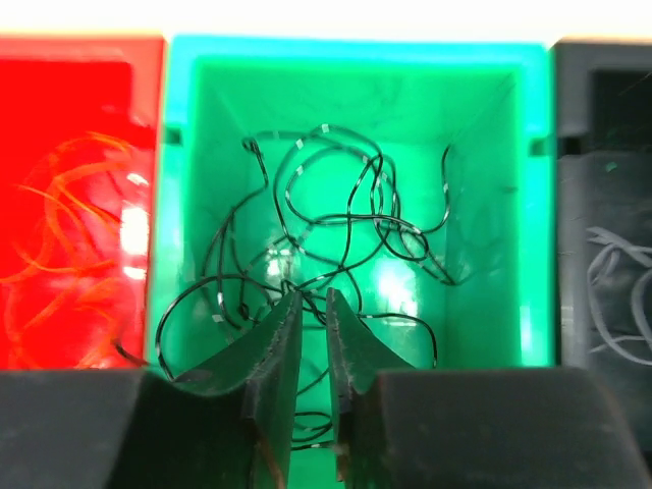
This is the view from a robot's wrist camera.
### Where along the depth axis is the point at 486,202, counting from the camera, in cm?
I'd estimate 14.6 cm.

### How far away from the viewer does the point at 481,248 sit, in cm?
15.1 cm.

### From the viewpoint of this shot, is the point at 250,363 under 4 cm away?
No.

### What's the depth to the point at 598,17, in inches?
The point at 598,17 sits about 7.9 in away.

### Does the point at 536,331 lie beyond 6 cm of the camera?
Yes.

